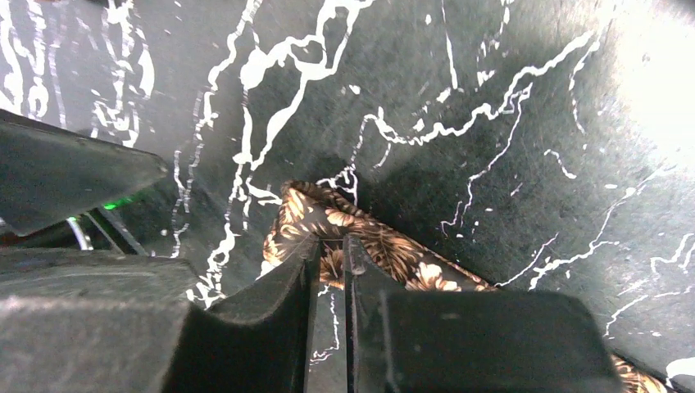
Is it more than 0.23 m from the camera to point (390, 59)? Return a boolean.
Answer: false
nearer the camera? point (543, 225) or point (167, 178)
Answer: point (543, 225)
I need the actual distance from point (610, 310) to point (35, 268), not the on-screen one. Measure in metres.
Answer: 0.188
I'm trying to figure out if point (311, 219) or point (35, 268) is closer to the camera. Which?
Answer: point (35, 268)
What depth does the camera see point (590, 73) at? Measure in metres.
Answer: 0.111
